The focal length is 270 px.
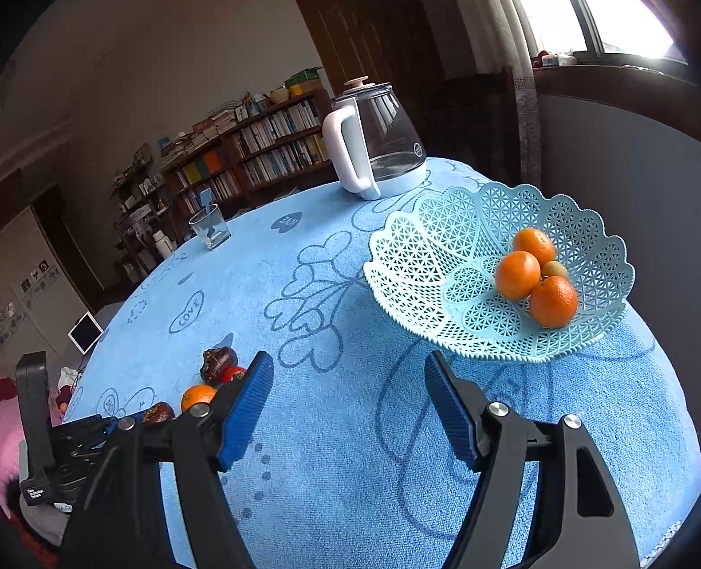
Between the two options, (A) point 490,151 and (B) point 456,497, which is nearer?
(B) point 456,497

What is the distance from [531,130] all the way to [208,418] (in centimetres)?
121.9

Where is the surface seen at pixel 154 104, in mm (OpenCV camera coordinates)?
(-1864, -1729, 1662)

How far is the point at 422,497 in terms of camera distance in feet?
0.365

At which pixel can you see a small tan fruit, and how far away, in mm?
[555, 268], 170 mm

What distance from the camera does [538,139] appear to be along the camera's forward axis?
77.6cm

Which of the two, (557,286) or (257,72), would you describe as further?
(257,72)

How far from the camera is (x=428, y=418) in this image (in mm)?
151

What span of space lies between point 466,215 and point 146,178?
3.196 metres

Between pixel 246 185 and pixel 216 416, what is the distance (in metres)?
2.232

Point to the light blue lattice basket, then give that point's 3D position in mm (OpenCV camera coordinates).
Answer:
[421,262], at (66, -21, 250)

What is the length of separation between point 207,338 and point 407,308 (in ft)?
0.767

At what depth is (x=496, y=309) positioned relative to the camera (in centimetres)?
19.4

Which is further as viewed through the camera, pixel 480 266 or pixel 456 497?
pixel 480 266

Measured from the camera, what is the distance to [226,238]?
52.5cm

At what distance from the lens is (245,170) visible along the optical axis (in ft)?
6.316

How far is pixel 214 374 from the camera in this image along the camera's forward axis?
20.4cm

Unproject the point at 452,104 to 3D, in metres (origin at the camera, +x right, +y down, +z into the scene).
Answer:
(0.577, -1.007, 1.209)

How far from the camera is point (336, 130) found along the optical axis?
1.092 feet
